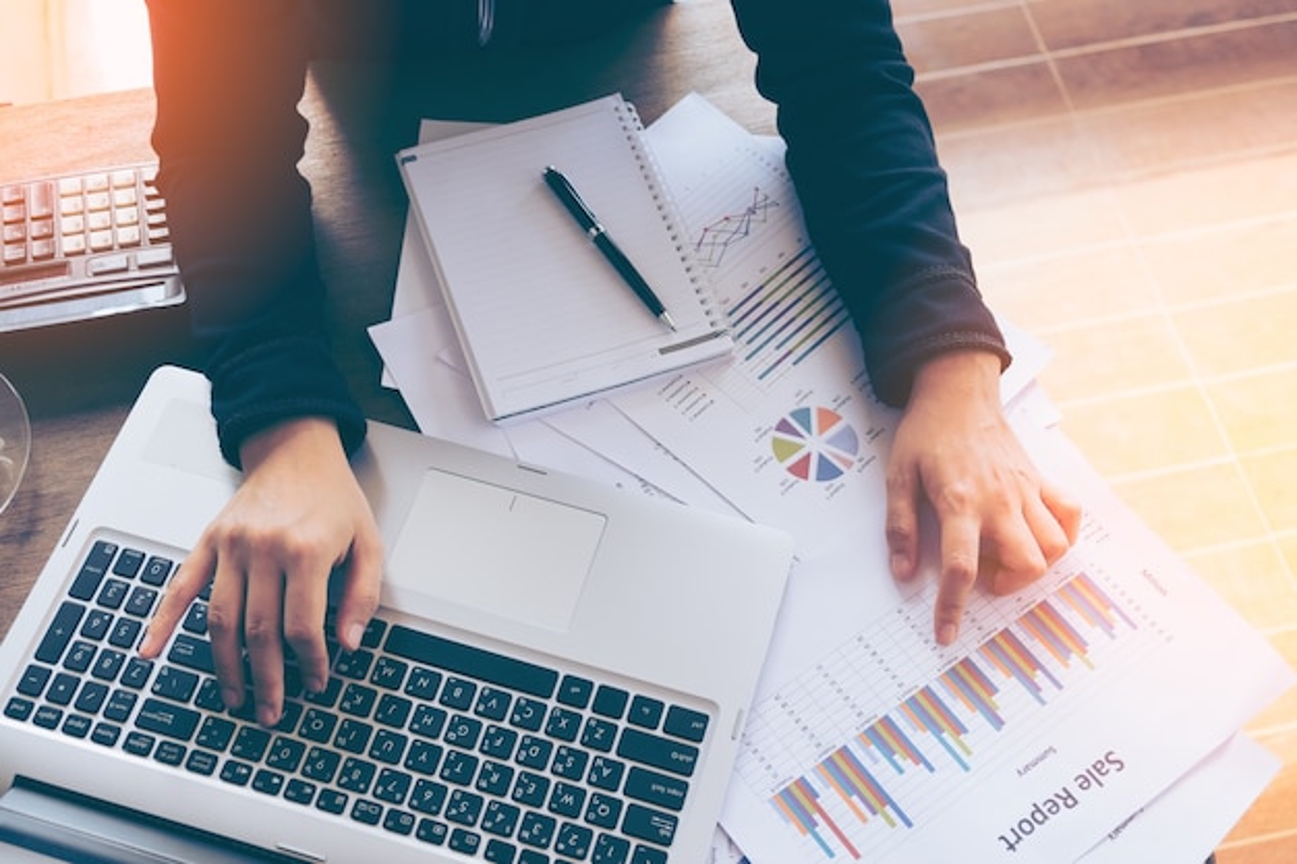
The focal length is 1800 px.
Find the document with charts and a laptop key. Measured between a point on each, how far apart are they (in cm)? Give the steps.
Document with charts: at (782, 347), depth ≈ 106.2 cm
Laptop key: at (657, 753), depth ≈ 94.7 cm
Gap across the image ≈ 23.2 cm
Depth gap = 106.2 - 94.7 = 11.5 cm
Total distance = √(gap across the image² + depth gap²) = √(23.2² + 11.5²) = 25.9 cm
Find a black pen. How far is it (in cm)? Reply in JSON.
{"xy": [606, 243], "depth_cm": 105.3}
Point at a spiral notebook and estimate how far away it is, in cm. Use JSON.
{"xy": [552, 262], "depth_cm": 105.5}
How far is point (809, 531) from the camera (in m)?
1.015
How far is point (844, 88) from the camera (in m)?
1.094
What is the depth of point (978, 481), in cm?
102.0
